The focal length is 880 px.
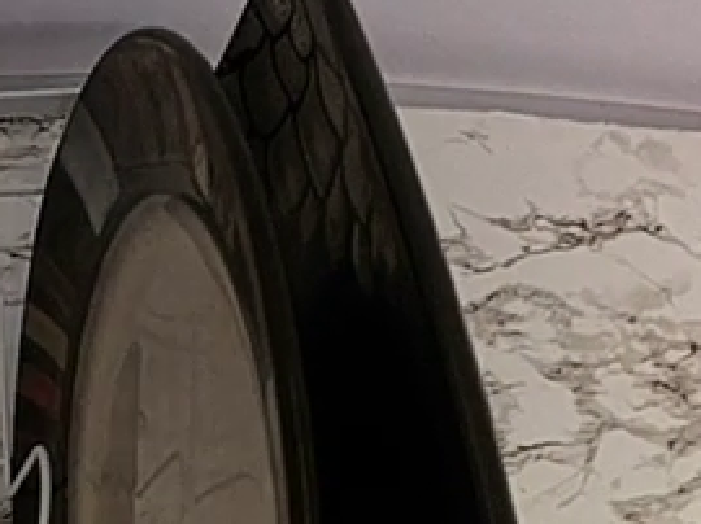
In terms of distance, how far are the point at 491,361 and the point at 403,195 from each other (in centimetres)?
25.1

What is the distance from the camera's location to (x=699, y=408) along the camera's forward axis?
1.265 feet

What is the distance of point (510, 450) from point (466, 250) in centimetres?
9.5

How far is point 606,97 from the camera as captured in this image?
1.562ft

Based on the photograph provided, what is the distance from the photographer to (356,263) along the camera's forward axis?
0.13 metres

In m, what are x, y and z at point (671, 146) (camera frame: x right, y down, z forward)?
(0.181, -0.066, 0.470)

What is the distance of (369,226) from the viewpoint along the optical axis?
0.13 metres

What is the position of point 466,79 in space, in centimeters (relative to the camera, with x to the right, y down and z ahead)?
(6.1, -9.6, 45.2)

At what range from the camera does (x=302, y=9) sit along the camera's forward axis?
15.7cm

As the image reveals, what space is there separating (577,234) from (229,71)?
0.860 ft

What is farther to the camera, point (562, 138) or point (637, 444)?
point (562, 138)

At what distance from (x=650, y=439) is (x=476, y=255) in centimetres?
11.5

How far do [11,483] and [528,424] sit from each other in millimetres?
208

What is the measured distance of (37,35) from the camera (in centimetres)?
37.4

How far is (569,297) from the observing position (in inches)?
15.68

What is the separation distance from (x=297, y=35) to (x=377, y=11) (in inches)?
10.10

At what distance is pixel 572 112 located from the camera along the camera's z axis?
1.513ft

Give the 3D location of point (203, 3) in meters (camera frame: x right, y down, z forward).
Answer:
(-0.066, -0.117, 0.382)

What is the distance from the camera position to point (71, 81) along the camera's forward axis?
0.39m
